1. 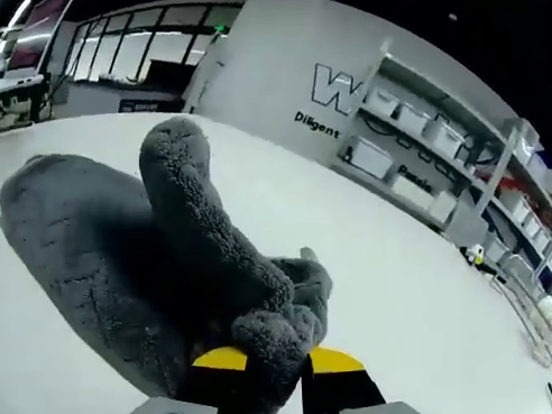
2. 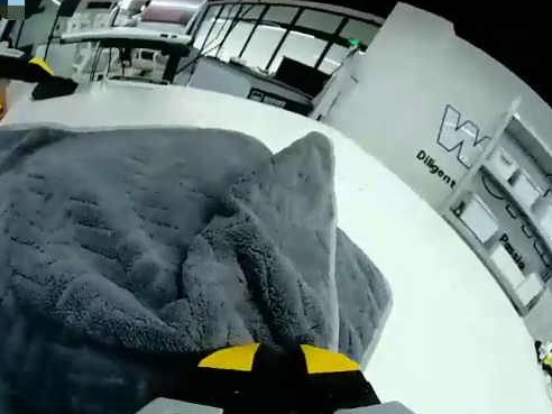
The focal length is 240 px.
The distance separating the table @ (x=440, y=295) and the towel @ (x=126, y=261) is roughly 369 mm.
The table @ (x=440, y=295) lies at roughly 265 mm from the camera.
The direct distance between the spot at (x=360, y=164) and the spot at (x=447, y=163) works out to 2054 mm.
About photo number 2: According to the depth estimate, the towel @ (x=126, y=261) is 104 mm from the camera.
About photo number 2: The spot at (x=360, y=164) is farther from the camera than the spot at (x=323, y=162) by 457 mm.
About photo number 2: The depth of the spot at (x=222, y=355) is 80 mm.
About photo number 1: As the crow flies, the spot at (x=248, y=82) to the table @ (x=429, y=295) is 2717 mm.
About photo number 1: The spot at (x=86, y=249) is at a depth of 109 mm.
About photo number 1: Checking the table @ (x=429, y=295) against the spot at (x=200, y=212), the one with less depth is the spot at (x=200, y=212).
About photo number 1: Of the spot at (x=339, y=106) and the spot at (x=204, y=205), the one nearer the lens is the spot at (x=204, y=205).
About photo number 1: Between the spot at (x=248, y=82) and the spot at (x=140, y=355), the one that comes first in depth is the spot at (x=140, y=355).
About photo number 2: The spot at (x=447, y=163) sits 1991 mm from the camera.
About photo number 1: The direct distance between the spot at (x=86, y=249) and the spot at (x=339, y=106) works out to 2672 mm.
